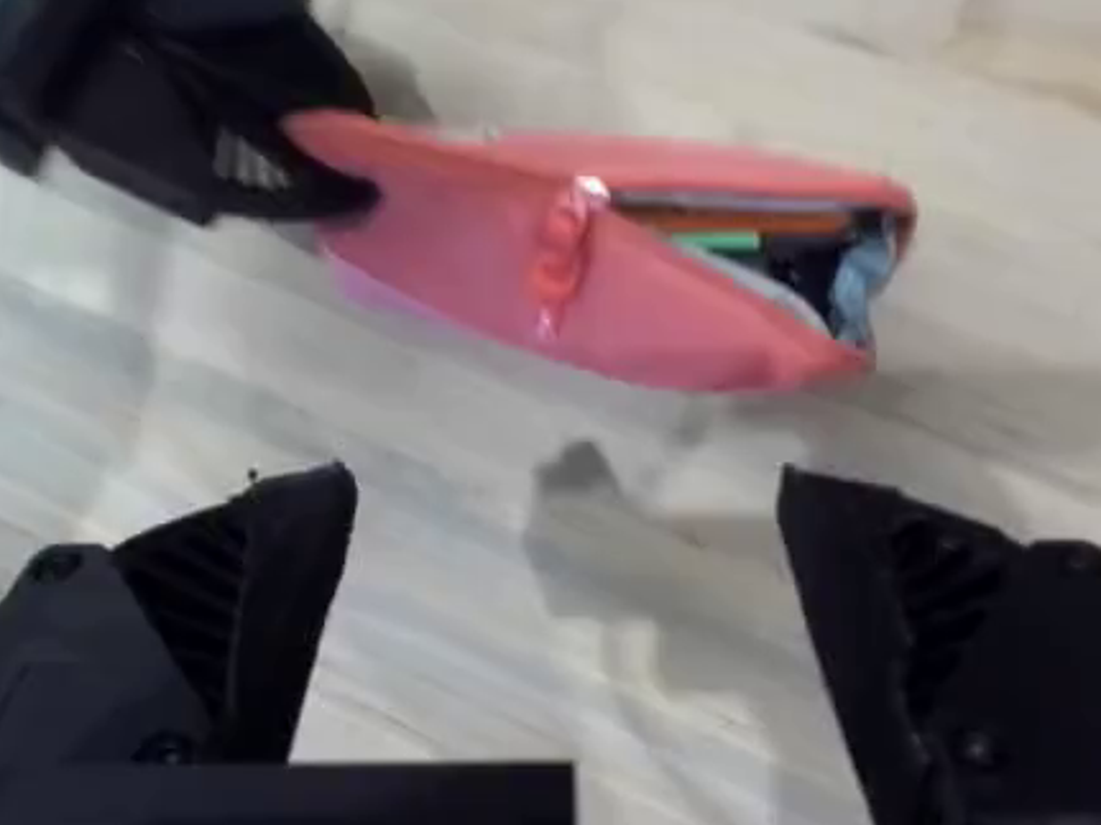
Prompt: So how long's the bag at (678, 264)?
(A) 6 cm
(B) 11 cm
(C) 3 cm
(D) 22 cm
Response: D

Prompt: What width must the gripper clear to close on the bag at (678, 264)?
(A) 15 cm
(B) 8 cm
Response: B

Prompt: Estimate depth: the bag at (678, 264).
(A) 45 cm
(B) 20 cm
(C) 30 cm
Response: C

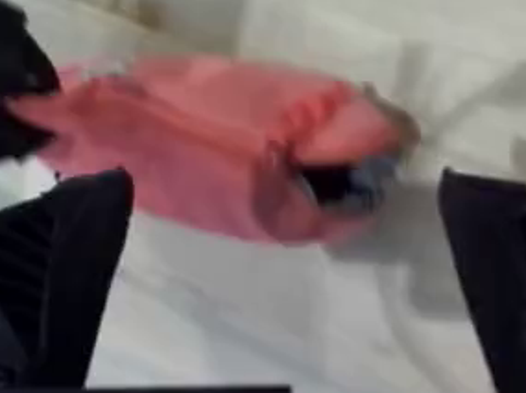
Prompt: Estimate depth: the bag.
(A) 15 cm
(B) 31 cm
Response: B

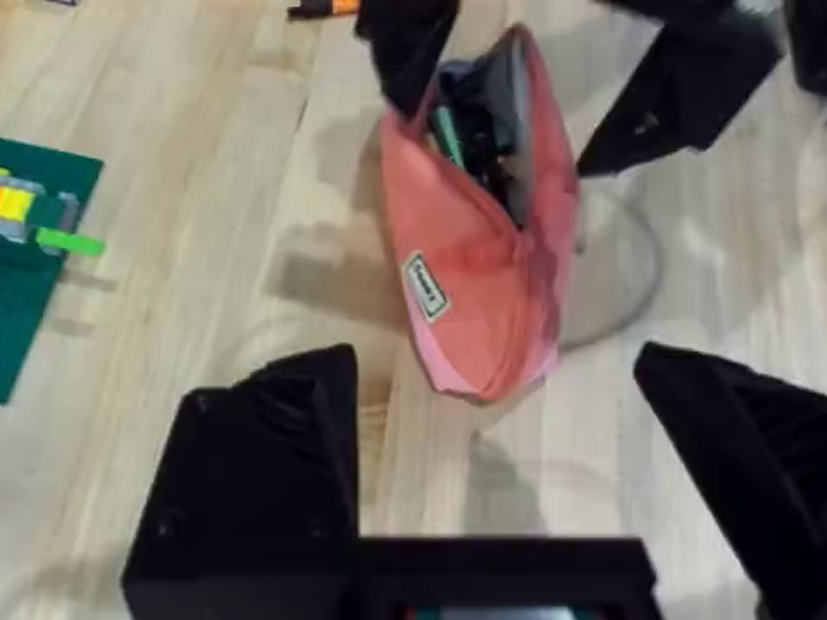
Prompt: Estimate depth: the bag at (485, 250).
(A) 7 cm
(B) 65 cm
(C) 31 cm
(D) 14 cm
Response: C

